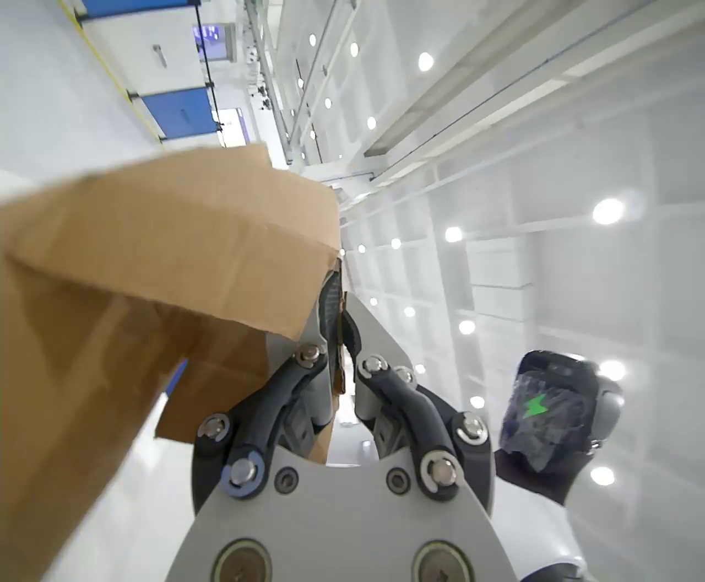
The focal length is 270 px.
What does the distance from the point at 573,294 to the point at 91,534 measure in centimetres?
611.5

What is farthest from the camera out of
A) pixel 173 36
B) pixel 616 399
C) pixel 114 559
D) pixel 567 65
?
pixel 567 65

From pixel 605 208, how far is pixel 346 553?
554.5 centimetres

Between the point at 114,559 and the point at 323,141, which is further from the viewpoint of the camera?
the point at 323,141

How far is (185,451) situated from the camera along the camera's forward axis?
2.09 m

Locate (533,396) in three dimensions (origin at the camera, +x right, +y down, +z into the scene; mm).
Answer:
(349, 180, 467)

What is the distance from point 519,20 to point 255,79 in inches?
224.14

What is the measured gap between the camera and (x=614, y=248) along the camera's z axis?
3.70 metres

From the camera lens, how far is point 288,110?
22.202ft

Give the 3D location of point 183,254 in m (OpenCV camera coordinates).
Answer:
(-0.048, -0.013, 0.078)

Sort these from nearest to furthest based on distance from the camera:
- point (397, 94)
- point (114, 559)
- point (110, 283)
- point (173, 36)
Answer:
point (110, 283)
point (114, 559)
point (173, 36)
point (397, 94)

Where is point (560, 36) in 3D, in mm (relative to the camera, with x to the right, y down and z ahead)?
(3146, -3789, 3338)

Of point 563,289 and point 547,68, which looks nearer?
point 547,68

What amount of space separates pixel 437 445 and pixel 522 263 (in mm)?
6070

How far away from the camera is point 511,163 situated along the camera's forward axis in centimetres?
472.8

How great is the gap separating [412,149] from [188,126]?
4.77m

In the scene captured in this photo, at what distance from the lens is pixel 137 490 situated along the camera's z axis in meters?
1.38

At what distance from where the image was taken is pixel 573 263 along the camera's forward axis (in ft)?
13.87

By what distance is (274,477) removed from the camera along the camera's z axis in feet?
0.20

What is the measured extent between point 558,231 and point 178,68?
19.741 feet

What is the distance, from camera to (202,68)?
3.10 m

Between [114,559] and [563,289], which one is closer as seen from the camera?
[114,559]

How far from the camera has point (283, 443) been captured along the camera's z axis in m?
0.07
